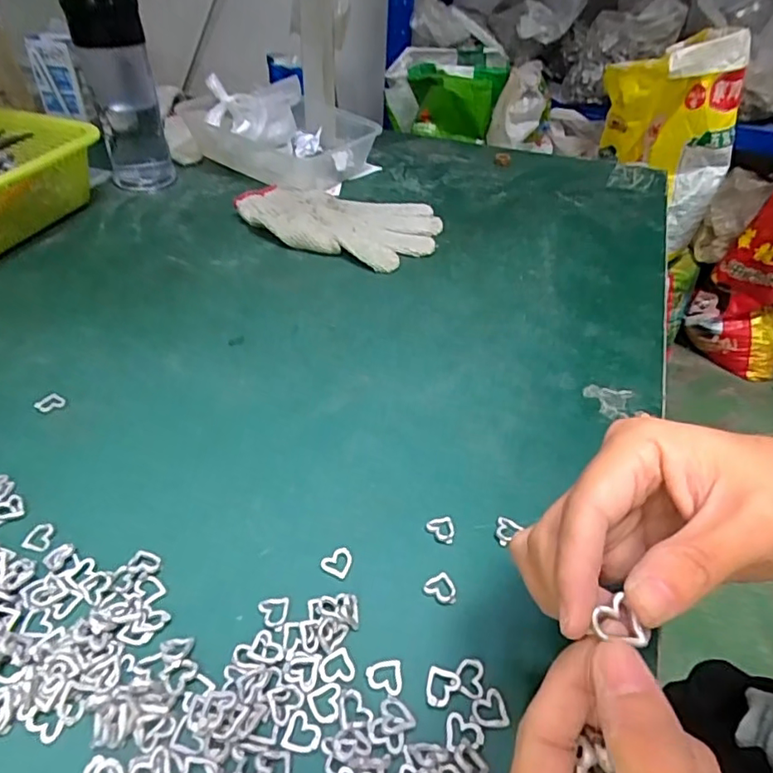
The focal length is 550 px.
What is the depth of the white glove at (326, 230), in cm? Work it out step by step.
Opposite edges: (234, 206), (441, 231)
Physical size ~ 21.2 cm
Size in pixels = sqrt((441 - 234)**2 + (231 - 206)**2) = 209 px
Distance = focal length * physical size / size in pixels = 550 * 21.2 / 209 = 55.8 cm
